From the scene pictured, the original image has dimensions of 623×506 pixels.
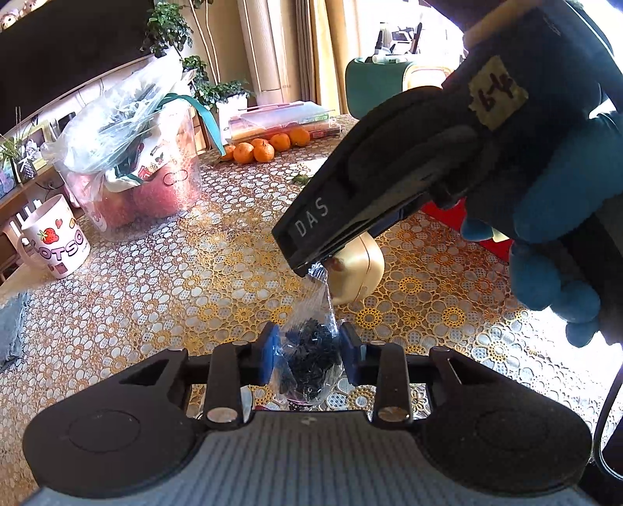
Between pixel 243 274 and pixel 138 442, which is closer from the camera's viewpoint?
pixel 138 442

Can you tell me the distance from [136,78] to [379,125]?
1.284 ft

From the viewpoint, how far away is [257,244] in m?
0.300

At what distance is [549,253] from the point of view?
0.062 metres

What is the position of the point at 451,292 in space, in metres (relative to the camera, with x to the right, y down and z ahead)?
(0.120, 0.027, 0.223)

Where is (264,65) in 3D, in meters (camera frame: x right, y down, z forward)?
(-0.249, -1.120, 1.401)

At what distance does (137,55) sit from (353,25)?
1.237 metres

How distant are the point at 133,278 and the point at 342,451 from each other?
31.1 centimetres

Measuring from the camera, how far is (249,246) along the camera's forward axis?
0.979 feet

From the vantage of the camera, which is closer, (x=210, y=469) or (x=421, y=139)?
(x=210, y=469)

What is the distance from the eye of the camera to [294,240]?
0.108 m

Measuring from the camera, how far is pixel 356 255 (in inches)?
6.32

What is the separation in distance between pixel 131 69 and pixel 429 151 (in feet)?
6.466

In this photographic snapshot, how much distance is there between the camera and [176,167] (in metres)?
0.348

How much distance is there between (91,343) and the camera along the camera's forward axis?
220 mm

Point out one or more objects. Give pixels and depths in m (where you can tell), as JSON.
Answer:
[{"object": "cream-yellow toy", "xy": [356, 273], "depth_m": 0.163}, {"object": "mug", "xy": [54, 241]}, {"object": "oranges", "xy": [264, 147], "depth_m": 0.441}, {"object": "lace-patterned table", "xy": [155, 296]}]

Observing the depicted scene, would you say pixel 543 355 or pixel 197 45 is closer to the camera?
pixel 543 355

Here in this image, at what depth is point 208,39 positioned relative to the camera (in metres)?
1.257
